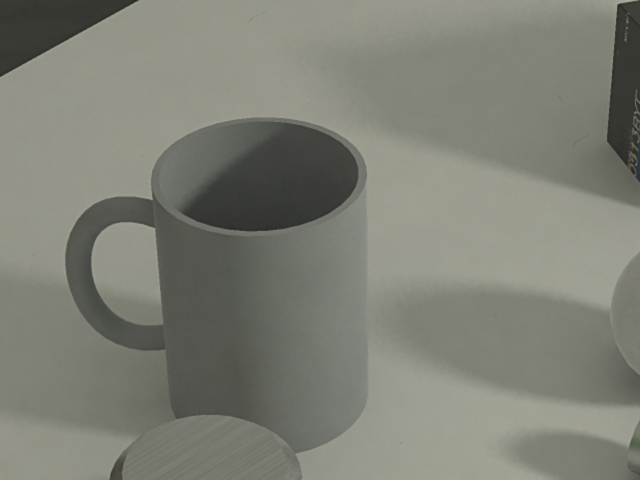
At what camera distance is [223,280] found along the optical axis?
2.239 ft

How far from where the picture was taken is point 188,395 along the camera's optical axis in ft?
2.387

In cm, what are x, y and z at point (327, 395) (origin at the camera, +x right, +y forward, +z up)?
(0.3, 72.1, -5.8)

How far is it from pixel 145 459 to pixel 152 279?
0.298 metres

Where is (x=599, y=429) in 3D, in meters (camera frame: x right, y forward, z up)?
(0.107, 0.737, -0.073)

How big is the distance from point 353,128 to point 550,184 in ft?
0.336

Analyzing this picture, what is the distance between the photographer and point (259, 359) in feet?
2.299

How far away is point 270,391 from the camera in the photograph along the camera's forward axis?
0.710 m

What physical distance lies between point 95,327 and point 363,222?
11.9 centimetres

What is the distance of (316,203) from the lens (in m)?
0.745

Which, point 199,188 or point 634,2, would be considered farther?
point 634,2

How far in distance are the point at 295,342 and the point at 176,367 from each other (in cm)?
5.5

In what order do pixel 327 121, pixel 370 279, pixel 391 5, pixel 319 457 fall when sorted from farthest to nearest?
1. pixel 391 5
2. pixel 327 121
3. pixel 370 279
4. pixel 319 457

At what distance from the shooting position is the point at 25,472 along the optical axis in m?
0.724

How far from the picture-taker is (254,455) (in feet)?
1.734

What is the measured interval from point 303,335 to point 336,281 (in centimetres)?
2.3

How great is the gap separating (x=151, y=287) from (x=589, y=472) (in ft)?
0.689

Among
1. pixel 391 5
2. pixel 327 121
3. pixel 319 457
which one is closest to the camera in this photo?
pixel 319 457

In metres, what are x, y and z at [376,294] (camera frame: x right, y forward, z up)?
(0.024, 0.810, -0.023)

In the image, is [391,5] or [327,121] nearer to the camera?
[327,121]

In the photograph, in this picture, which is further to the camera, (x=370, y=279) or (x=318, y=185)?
(x=370, y=279)

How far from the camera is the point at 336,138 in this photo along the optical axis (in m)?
0.720

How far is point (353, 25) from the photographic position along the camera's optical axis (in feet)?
3.281
